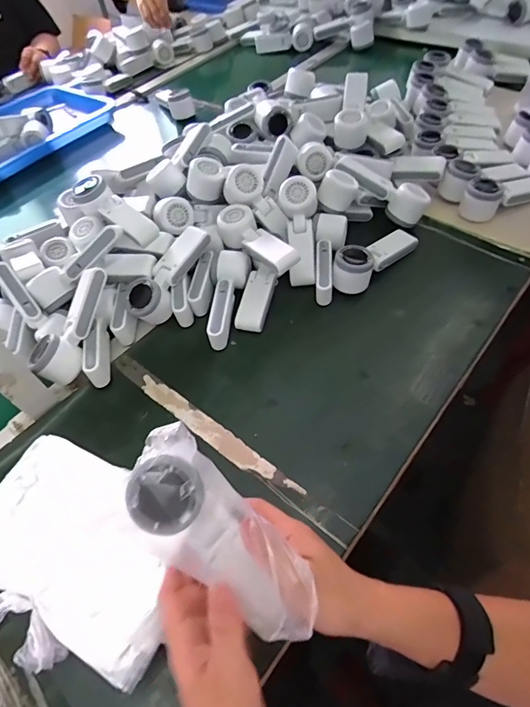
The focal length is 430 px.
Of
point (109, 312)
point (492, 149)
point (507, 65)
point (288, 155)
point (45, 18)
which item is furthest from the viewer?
point (45, 18)

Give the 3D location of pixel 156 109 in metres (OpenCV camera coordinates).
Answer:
(-0.305, -0.688, 1.205)

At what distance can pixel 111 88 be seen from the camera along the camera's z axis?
1187 millimetres

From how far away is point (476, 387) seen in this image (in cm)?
131.1

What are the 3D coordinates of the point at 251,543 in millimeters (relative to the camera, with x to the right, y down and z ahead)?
(-10, 141, 319)

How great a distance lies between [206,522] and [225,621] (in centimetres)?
6.9

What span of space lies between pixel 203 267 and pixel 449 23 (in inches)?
40.89

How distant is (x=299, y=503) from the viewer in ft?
1.595

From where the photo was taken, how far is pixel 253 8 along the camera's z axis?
4.460 ft

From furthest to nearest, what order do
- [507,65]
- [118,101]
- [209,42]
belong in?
[209,42]
[118,101]
[507,65]

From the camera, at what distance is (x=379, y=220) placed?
2.473ft

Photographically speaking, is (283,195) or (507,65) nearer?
(283,195)

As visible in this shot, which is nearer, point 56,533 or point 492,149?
point 56,533

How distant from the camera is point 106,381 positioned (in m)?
0.591

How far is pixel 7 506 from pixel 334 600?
0.347 meters

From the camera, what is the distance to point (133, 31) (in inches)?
49.33

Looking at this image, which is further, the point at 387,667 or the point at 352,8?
the point at 352,8

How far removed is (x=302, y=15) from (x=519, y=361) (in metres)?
1.172

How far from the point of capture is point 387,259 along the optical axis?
0.676 m

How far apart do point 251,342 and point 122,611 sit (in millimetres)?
367

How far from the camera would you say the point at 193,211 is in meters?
0.701

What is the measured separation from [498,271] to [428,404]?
0.288 m

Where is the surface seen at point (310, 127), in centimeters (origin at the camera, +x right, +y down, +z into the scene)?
(8.3, -41.6, 78.8)
